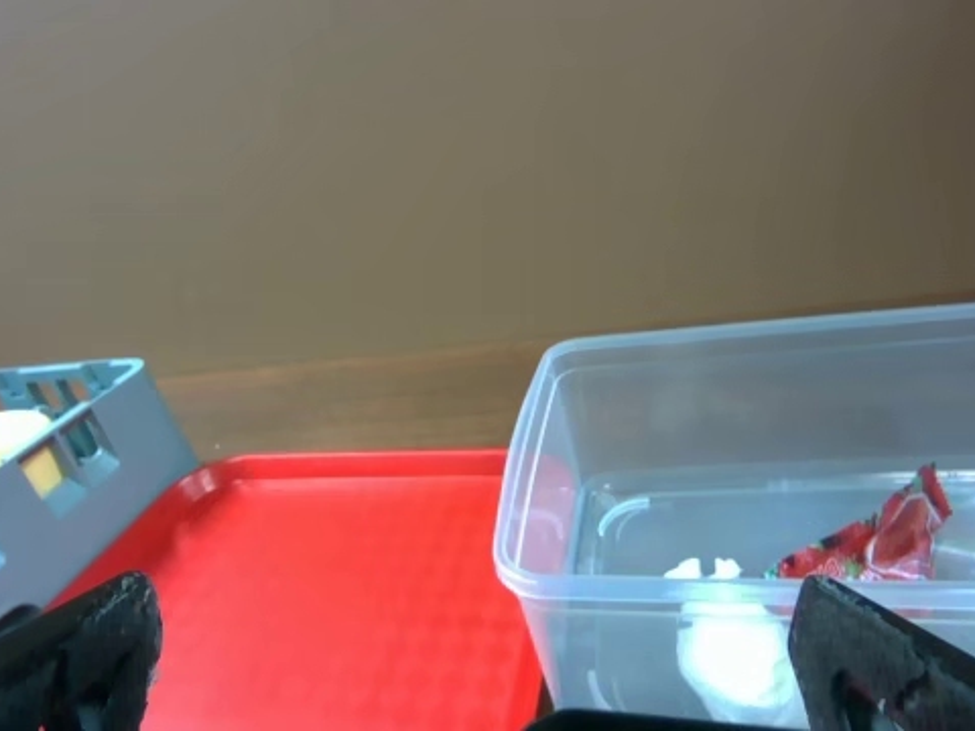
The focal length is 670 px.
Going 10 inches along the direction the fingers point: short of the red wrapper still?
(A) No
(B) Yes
(A)
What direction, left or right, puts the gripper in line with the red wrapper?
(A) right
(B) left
(A)
